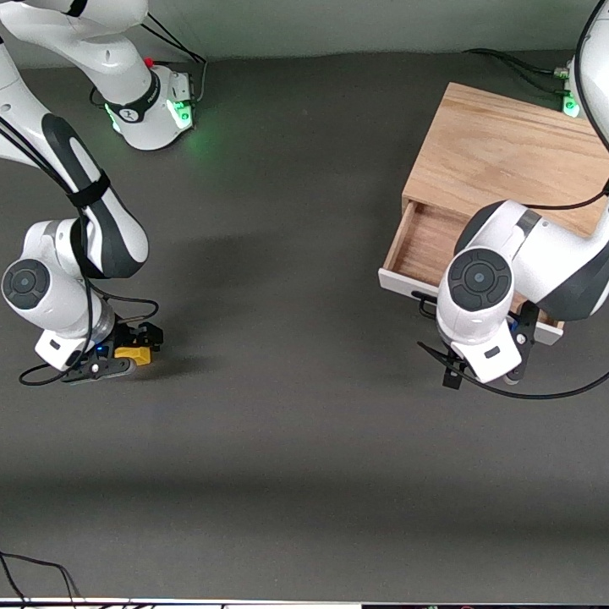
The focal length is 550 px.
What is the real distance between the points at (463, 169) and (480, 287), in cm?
43.8
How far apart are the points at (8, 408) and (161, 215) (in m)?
0.48
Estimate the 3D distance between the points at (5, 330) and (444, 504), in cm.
93.8
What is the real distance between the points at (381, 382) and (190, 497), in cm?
40.6
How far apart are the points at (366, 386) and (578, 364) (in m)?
0.41
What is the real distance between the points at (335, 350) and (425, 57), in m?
0.75
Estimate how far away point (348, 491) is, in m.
0.99
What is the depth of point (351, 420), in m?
1.04
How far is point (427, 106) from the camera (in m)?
1.26
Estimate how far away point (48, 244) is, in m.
0.80
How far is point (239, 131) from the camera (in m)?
1.27
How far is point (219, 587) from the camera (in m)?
0.95
